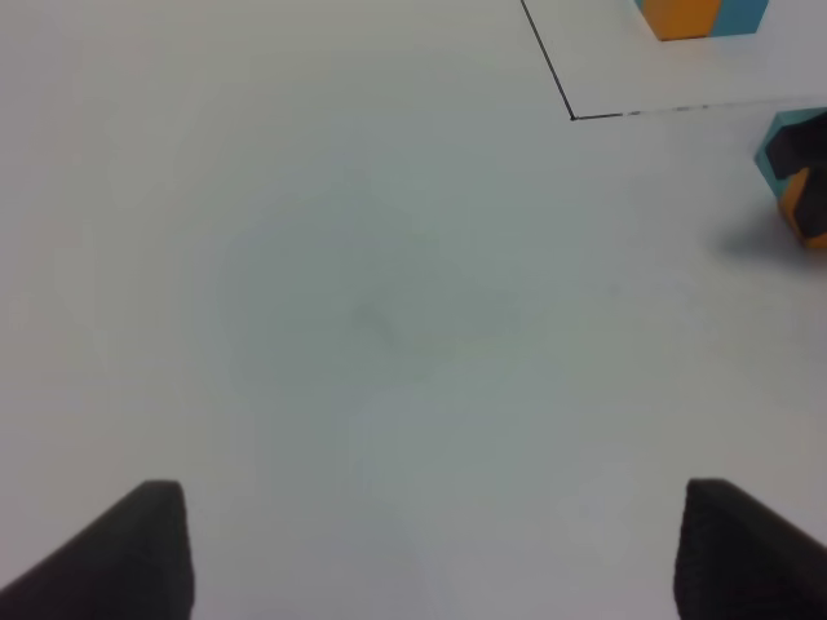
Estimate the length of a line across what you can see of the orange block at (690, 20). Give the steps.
Actual span: about 4.7 cm
Edge pixels: (648, 20), (715, 20)
Span in pixels = 715 - 648 = 67 px
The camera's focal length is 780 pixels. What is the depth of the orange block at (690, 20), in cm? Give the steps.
Depth = focal length * actual span / span in pixels = 780 * 4.7 / 67 = 54.7 cm
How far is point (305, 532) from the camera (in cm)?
36.4
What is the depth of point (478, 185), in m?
0.497
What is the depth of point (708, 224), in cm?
47.7
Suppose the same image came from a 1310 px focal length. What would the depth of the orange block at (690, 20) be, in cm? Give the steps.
Depth = focal length * actual span / span in pixels = 1310 * 4.7 / 67 = 91.9 cm
